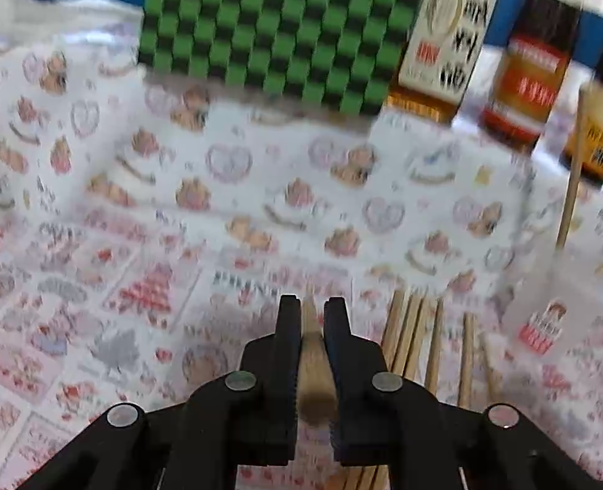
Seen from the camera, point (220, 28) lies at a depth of 0.209 m.
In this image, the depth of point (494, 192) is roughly 0.293 m.
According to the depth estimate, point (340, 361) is 0.095 m from the camera.
